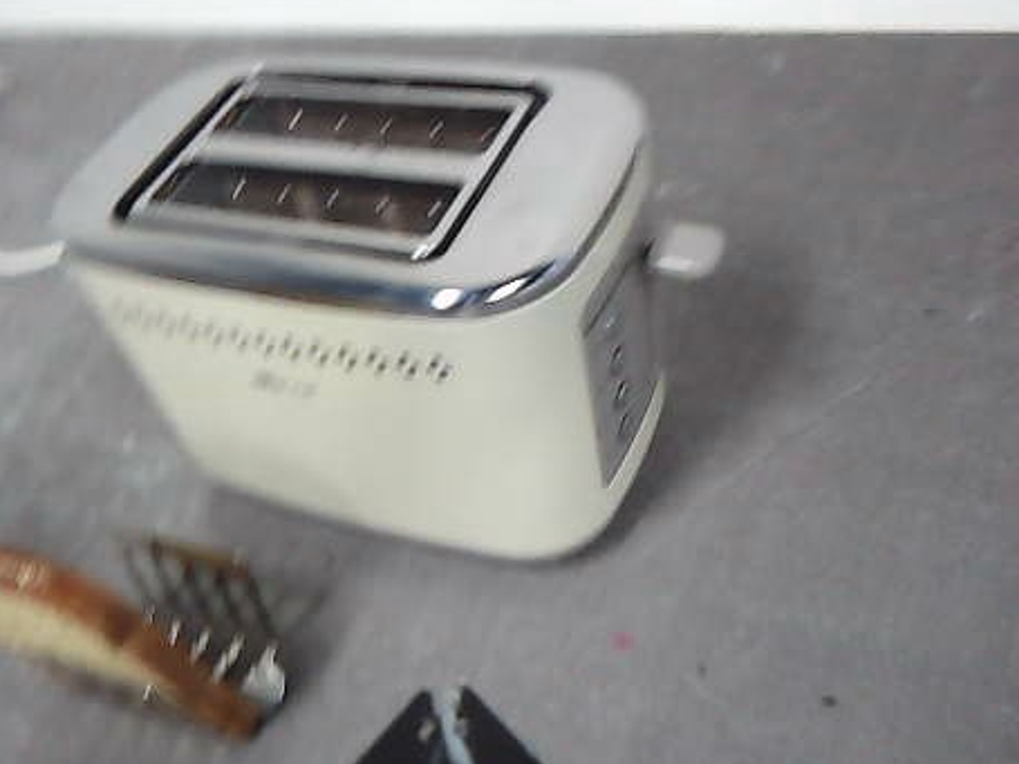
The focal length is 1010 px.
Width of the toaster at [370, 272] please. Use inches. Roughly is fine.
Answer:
11 inches
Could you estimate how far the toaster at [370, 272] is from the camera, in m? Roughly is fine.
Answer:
0.37 meters
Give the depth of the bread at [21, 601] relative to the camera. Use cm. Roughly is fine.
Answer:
37 centimeters
